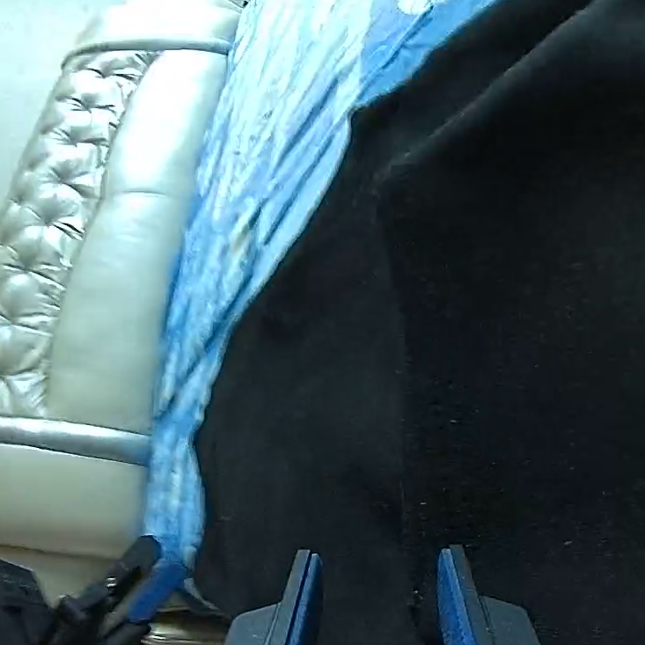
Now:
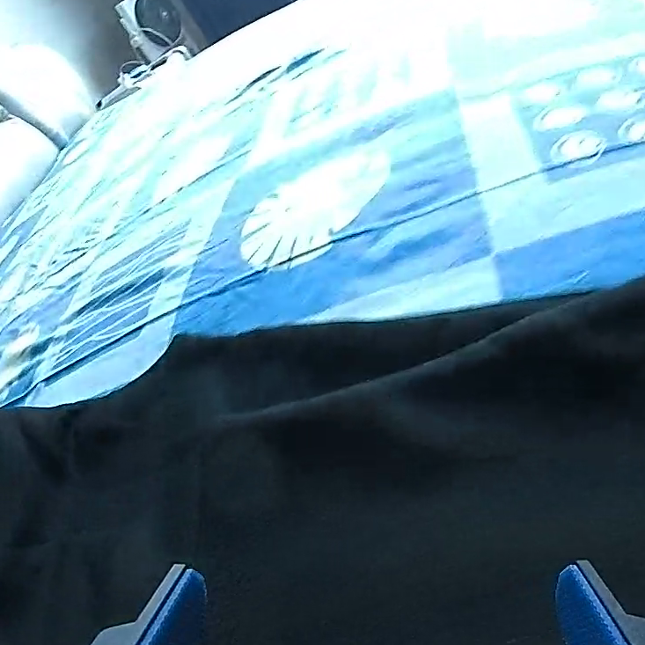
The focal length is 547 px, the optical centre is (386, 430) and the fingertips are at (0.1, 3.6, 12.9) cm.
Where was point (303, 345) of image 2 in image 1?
[489, 36]
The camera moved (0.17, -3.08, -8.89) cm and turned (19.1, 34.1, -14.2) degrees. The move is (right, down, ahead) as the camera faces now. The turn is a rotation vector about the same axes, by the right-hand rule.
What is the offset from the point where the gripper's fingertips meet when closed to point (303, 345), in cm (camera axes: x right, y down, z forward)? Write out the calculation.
Same point in image 1: (489, 36)
Lens distortion: too large to triangulate
Depth by eye ≈ 25.3 cm
Right of the camera = (x − centre x) × depth ÷ focal length = (303 − 386) × 25.3 ÷ 547 = -3.8 cm
Down from the camera = (y − centre y) × depth ÷ focal length = (345 − 430) × 25.3 ÷ 547 = -3.9 cm
Offset = (right, down, depth) − fingertips = (-3.8, -3.9, 25.3) − (0.1, 3.6, 12.9) = (-3.9, -7.5, 12.4) cm
Would closing now pinch that exact spot? no
